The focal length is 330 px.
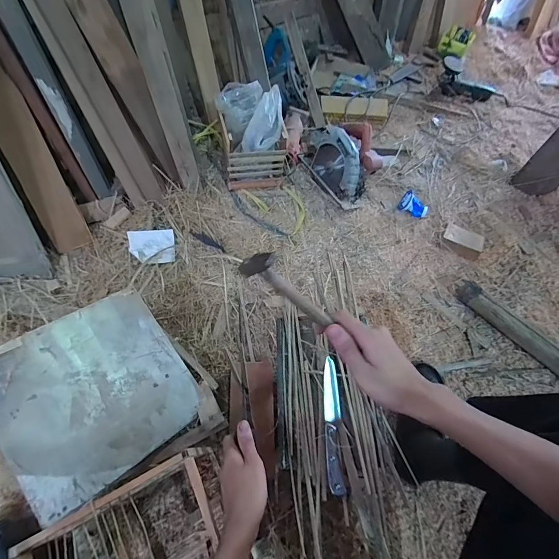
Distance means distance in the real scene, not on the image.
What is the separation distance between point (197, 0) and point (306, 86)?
1.424 ft

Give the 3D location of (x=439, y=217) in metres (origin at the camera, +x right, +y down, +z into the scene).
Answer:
(0.526, -0.204, 1.093)

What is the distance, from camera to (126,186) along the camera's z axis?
1.035 meters

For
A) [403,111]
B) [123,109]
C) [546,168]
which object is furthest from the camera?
[403,111]

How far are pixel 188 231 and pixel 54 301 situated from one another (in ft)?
1.350

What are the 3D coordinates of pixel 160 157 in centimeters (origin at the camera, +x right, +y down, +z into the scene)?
(-36.8, -37.8, 103.0)

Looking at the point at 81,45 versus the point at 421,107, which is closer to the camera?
the point at 81,45

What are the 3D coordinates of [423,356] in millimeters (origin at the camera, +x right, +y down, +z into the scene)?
(375, 200, 865)

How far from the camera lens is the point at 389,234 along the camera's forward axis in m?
1.069

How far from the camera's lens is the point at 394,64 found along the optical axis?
1.477 meters

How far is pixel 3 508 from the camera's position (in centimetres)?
64.8

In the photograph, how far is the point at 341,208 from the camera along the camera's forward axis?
1121mm

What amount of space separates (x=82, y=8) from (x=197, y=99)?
54.3 centimetres

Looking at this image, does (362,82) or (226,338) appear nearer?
(226,338)

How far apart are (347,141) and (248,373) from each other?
0.749m

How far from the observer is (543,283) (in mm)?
975

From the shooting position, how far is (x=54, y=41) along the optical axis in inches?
31.09

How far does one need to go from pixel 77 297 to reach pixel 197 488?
0.711m

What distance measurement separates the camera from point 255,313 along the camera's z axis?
921mm

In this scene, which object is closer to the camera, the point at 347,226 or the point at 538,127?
the point at 347,226

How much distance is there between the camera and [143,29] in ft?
2.685

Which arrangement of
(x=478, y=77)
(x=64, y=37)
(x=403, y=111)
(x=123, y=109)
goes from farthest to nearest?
(x=478, y=77), (x=403, y=111), (x=123, y=109), (x=64, y=37)

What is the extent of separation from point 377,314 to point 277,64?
3.200 ft
